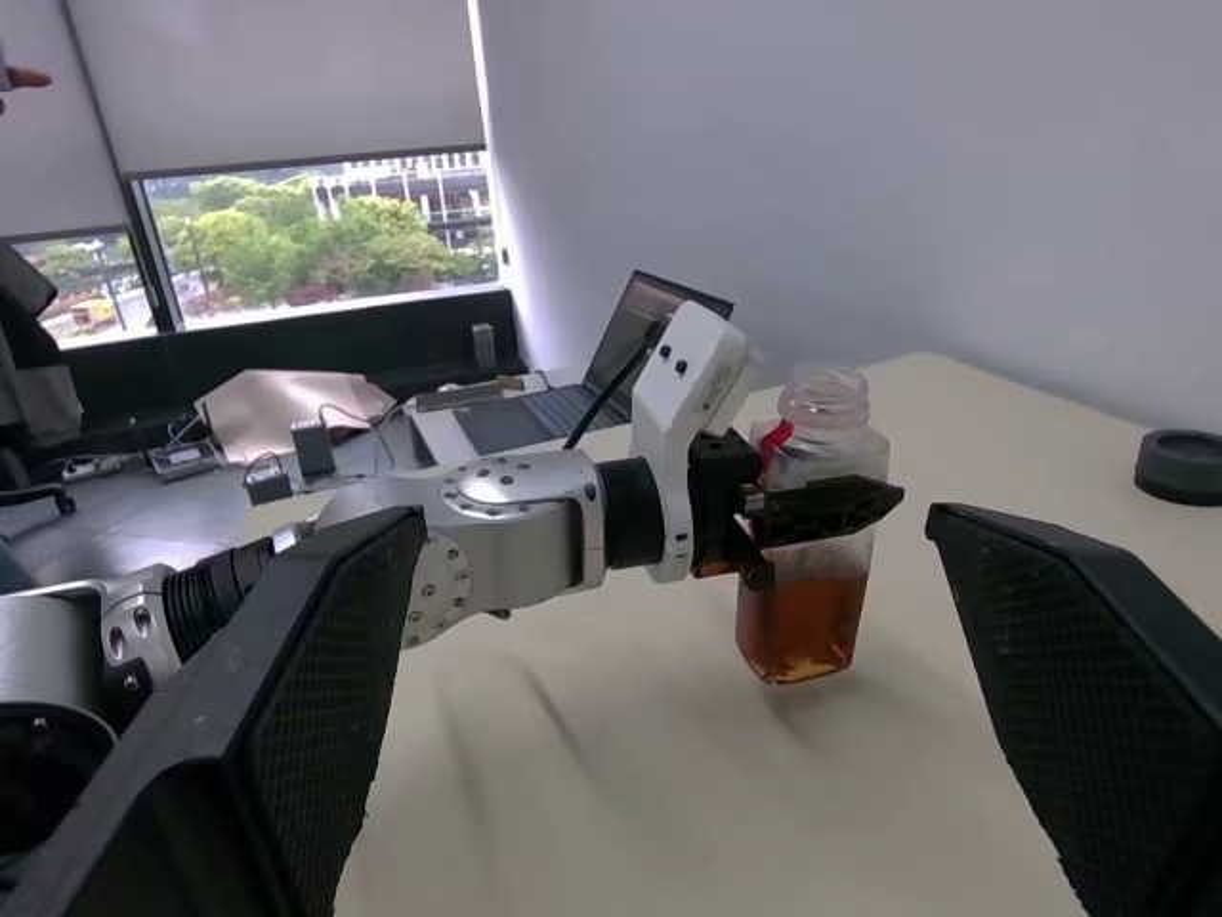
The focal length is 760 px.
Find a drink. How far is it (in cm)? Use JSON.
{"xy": [795, 631], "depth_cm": 35.1}
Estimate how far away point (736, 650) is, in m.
0.414
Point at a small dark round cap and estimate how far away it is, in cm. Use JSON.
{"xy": [1177, 469], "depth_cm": 52.5}
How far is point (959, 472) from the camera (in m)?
0.587
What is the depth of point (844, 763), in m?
0.341
